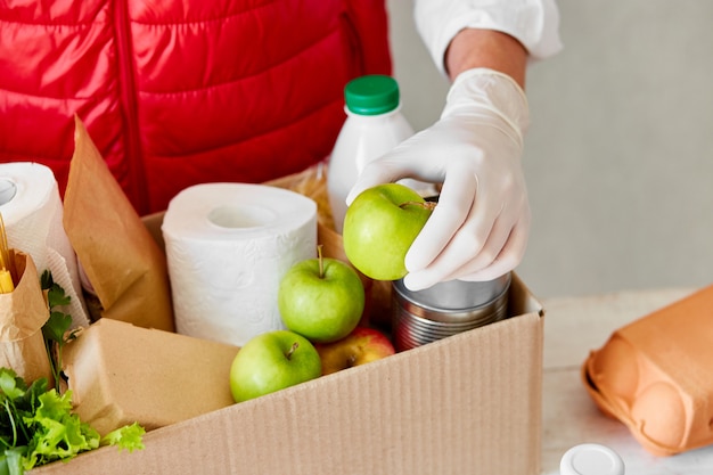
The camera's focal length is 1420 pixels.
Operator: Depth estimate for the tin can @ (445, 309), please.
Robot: The tin can @ (445, 309) is at a depth of 43.3 in.
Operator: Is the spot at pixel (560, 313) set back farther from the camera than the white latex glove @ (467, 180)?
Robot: Yes.
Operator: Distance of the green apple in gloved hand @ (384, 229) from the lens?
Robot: In camera coordinates, the green apple in gloved hand @ (384, 229) has a depth of 41.5 in.
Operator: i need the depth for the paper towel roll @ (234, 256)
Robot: By my estimate, the paper towel roll @ (234, 256) is 44.4 in from the camera.
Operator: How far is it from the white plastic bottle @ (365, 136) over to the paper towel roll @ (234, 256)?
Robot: Measured point to point, the white plastic bottle @ (365, 136) and the paper towel roll @ (234, 256) are 6.6 in apart.
